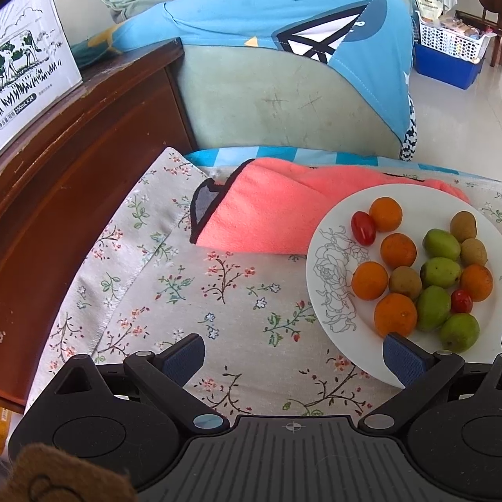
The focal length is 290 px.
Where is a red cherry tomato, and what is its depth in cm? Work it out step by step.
Position in the image: (362, 224)
Opposite edges: (363, 211), (363, 245)
Size in pixels = 245 − 211 = 34 px
True size ≈ 3.0 cm
Distance = focal length × true size ÷ size in pixels = 290 × 3.0 ÷ 34 = 25.6 cm
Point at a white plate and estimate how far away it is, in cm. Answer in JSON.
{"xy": [334, 254], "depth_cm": 24.7}
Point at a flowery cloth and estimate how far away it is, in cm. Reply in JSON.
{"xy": [145, 288], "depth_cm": 26.9}
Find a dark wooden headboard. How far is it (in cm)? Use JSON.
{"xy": [51, 192], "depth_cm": 20.2}
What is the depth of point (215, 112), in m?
0.38
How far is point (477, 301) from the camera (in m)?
0.21
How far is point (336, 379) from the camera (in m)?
0.20
